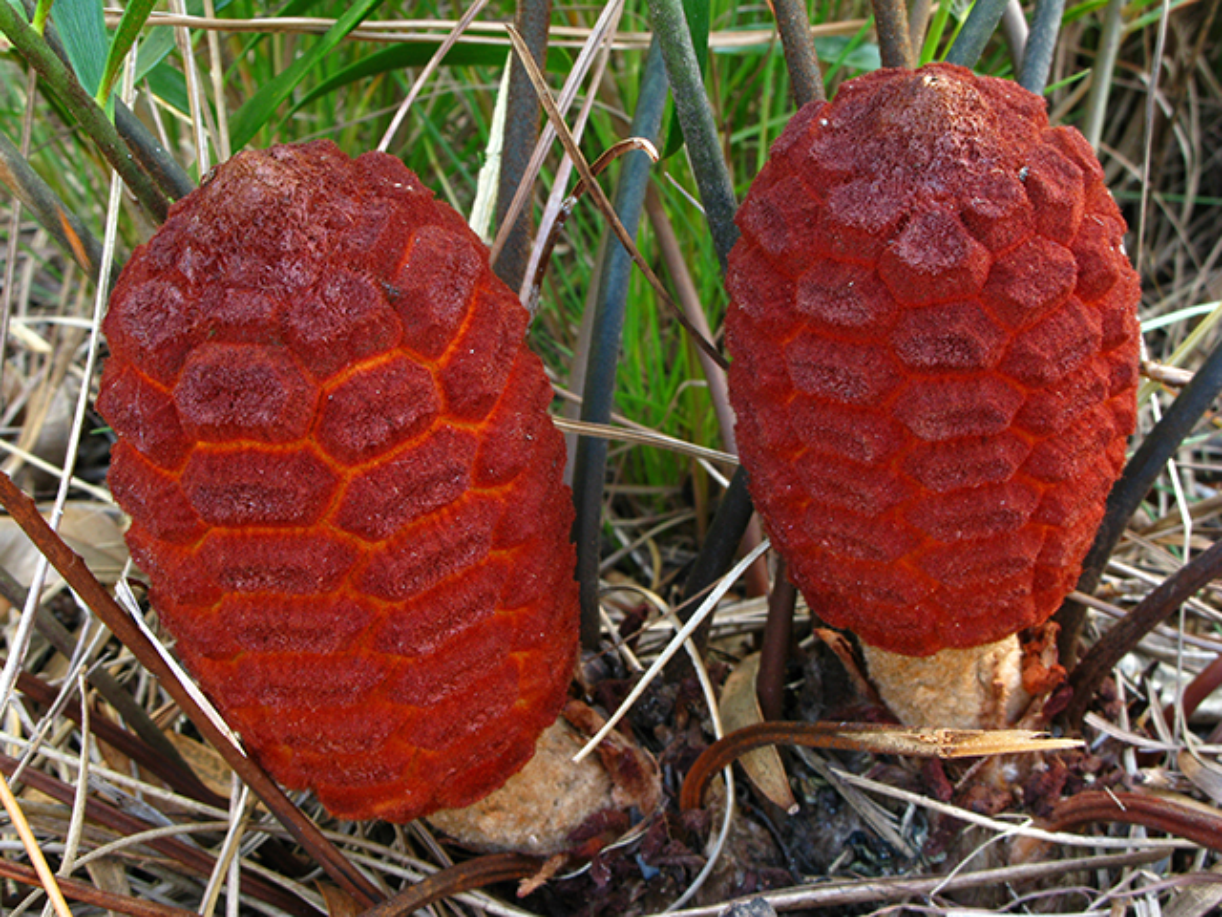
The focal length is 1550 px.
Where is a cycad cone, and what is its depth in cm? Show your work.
Position in the image: (344, 482)
Edges: (252, 155), (436, 809)
Size in pixels = √((436 - 252)² + (809 - 155)²) = 679 px
Real size ≈ 11.8 cm
Distance = focal length × real size / size in pixels = 1550 × 11.8 / 679 = 26.9 cm
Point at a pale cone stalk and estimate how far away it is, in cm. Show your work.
Position in the image: (953, 686)
Edges: (871, 679), (1030, 696)
Size in pixels = √((1030 - 871)² + (696 - 679)²) = 160 px
Real size ≈ 3.4 cm
Distance = focal length × real size / size in pixels = 1550 × 3.4 / 160 = 32.9 cm
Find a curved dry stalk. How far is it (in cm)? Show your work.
Position in the image: (860, 742)
Edges: (692, 765), (1077, 742)
Size in pixels = √((1077 - 692)² + (765 - 742)²) = 386 px
Real size ≈ 7.6 cm
Distance = focal length × real size / size in pixels = 1550 × 7.6 / 386 = 30.5 cm
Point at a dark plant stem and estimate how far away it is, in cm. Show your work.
Position in the image: (608, 346)
Edges: (585, 644), (653, 48)
Size in pixels = √((653 - 585)² + (644 - 48)²) = 600 px
Real size ≈ 14.0 cm
Distance = focal length × real size / size in pixels = 1550 × 14.0 / 600 = 36.2 cm
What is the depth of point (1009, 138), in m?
0.270
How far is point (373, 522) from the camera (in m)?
0.264
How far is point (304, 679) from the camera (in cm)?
27.5
